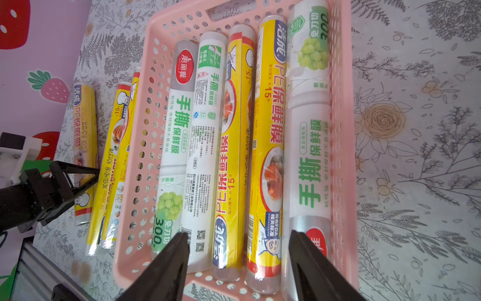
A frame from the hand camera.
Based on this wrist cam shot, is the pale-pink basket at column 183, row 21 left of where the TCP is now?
yes
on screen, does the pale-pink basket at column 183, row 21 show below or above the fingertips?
above
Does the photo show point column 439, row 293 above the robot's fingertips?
no
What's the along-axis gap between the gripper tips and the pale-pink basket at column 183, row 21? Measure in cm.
22.8 centimeters
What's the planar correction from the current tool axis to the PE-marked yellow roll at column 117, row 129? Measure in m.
left 0.230 meters; down 0.025 meters
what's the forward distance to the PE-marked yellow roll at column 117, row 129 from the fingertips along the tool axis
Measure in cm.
23.7 centimeters
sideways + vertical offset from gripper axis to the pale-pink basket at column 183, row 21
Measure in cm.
left 8.0 centimeters; up 13.1 centimeters
